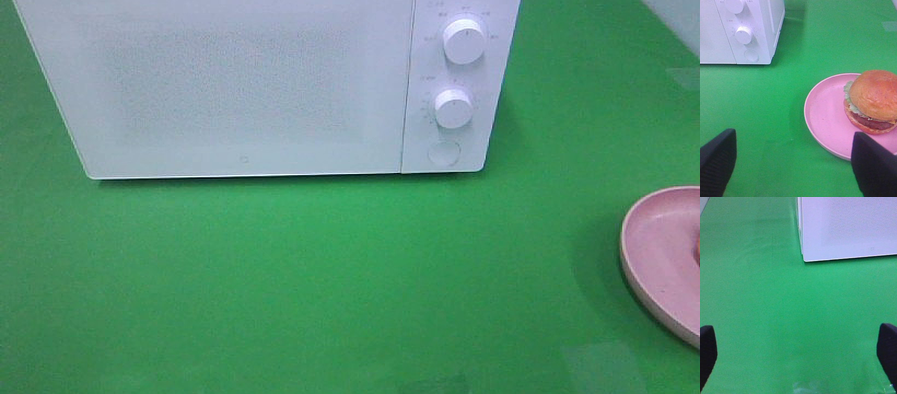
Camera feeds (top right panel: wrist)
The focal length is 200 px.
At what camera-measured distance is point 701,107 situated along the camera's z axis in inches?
18.91

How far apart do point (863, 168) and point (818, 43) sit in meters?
0.530

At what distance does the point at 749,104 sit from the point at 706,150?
39.3 cm

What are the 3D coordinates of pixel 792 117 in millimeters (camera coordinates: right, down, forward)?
(-14, 41, 438)

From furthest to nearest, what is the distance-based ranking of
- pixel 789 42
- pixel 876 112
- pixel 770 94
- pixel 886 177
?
pixel 789 42
pixel 770 94
pixel 876 112
pixel 886 177

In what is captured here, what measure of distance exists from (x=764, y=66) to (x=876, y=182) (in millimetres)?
495

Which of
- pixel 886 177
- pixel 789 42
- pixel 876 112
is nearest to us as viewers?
pixel 886 177

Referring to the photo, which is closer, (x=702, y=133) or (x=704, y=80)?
(x=702, y=133)

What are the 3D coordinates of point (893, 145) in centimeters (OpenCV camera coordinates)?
(17.0, 8.5, 37.6)

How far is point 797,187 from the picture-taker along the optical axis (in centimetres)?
34.9

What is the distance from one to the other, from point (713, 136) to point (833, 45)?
391mm

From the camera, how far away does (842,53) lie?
0.557 metres

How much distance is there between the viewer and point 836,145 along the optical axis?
386mm

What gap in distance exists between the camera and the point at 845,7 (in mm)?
710

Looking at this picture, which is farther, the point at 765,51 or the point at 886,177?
the point at 765,51

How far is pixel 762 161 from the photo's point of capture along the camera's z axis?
0.383m

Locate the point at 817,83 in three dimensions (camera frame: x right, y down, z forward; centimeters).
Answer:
(4.1, -3.2, 44.8)

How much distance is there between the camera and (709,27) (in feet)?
1.490

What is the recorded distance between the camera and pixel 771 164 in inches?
14.89

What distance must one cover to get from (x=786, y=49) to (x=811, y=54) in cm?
7.8

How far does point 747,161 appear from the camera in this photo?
0.386 metres

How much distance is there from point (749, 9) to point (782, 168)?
0.319 metres

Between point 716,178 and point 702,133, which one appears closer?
point 716,178
